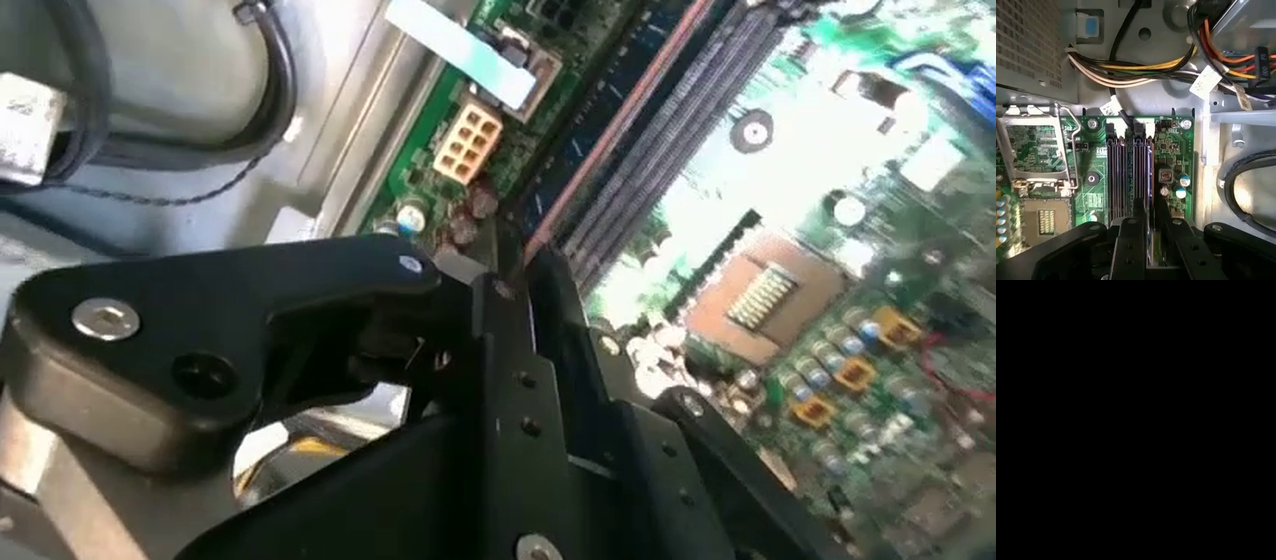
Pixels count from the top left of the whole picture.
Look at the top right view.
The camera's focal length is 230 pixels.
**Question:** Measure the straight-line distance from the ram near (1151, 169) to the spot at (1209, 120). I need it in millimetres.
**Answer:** 63

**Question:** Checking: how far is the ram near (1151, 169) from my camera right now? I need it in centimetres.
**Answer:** 16.3

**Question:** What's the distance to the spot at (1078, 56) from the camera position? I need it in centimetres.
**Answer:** 16.1

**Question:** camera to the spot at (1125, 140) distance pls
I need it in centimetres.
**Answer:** 17.2

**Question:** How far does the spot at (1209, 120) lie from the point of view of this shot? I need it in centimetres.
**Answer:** 18.4

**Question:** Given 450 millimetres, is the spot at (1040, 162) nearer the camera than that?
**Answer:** Yes.

